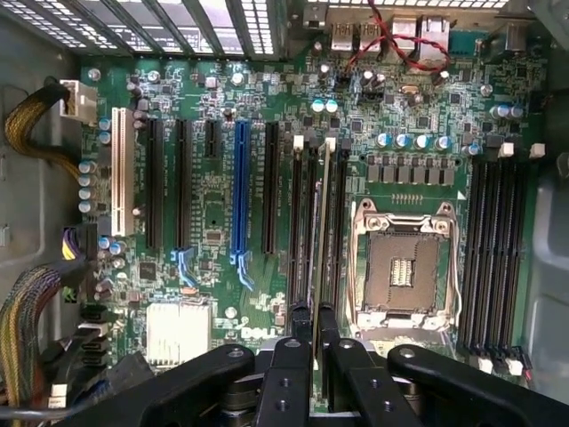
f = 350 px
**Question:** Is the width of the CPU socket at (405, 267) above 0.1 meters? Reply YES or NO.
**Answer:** NO

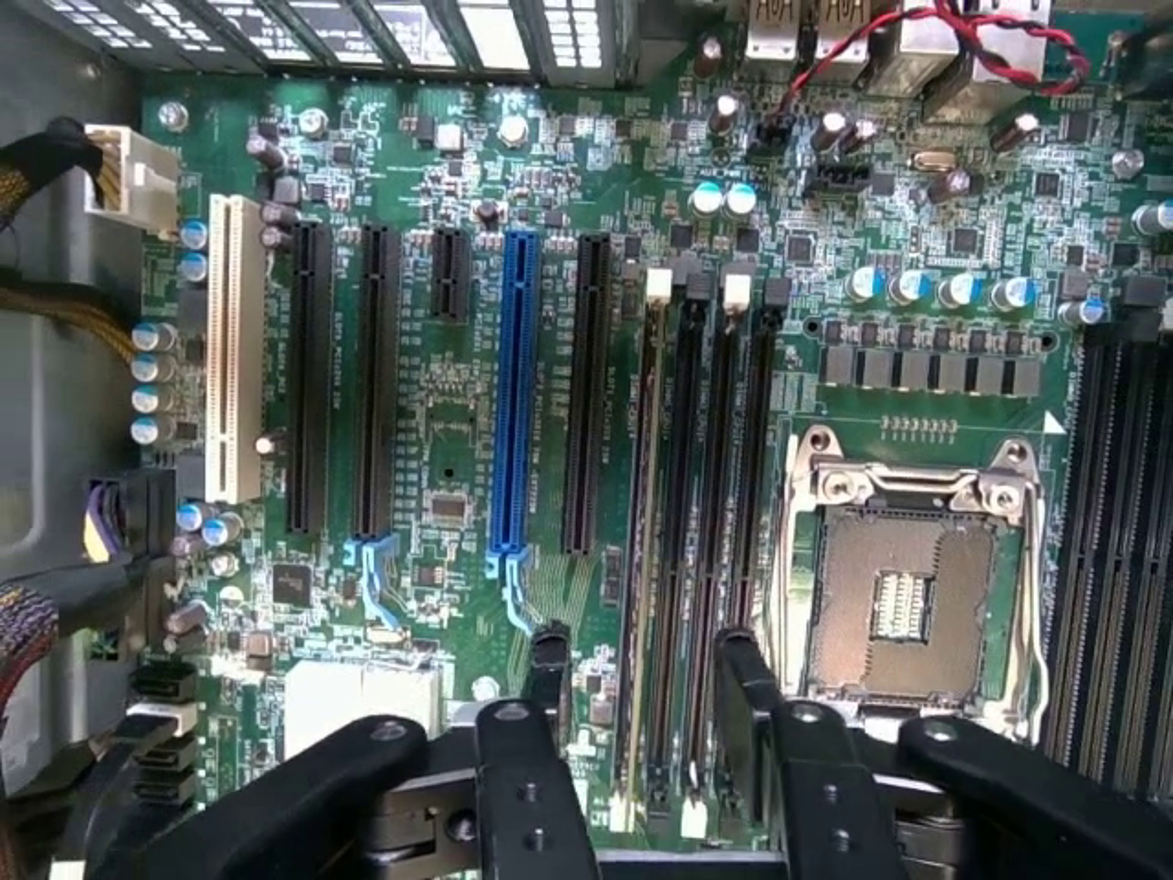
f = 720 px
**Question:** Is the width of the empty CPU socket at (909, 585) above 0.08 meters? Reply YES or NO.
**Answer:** NO

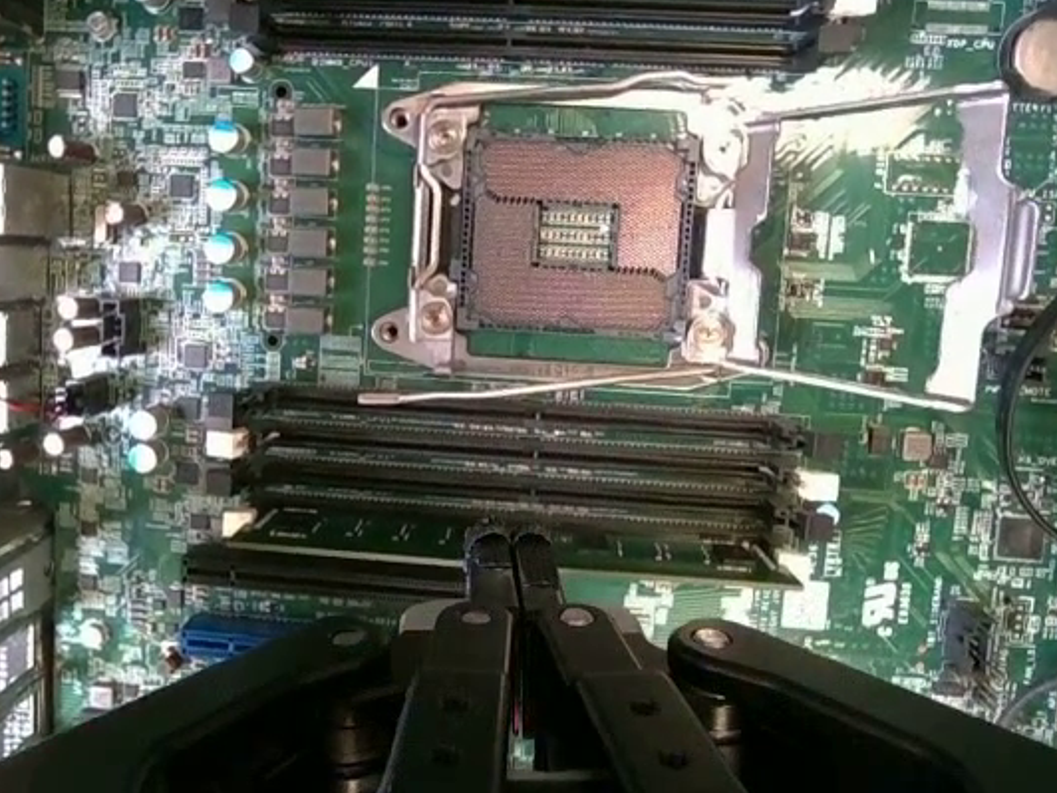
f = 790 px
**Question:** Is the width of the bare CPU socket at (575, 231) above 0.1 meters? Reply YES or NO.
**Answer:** NO

